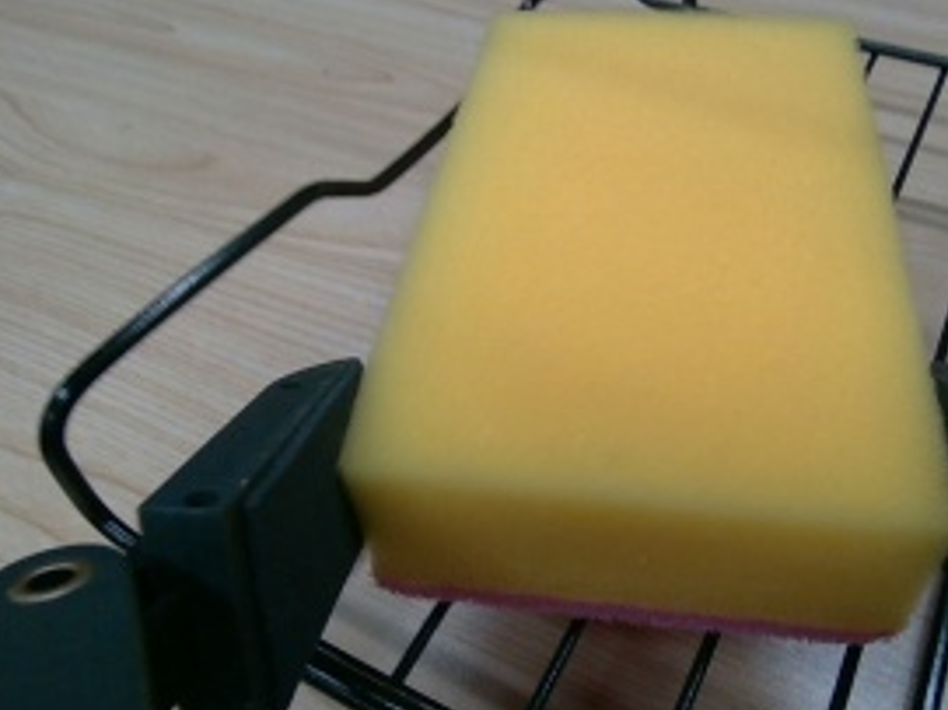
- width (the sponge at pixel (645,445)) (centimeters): 5.9
